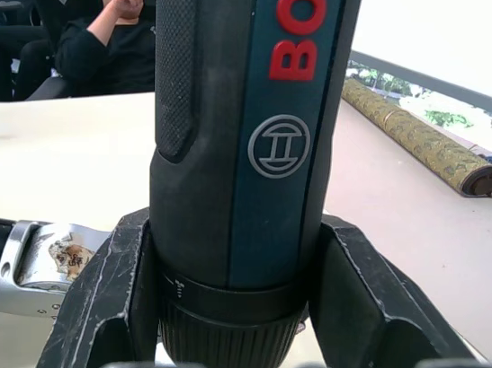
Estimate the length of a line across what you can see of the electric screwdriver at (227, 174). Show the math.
True size: about 3.4 cm
Endpoints: (151, 171), (327, 178)
Apparent size = sqrt((327 - 151)^2 + (178 - 171)^2) = 176 px
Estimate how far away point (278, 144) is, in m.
0.061
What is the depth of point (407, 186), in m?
0.460
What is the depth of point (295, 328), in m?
0.085
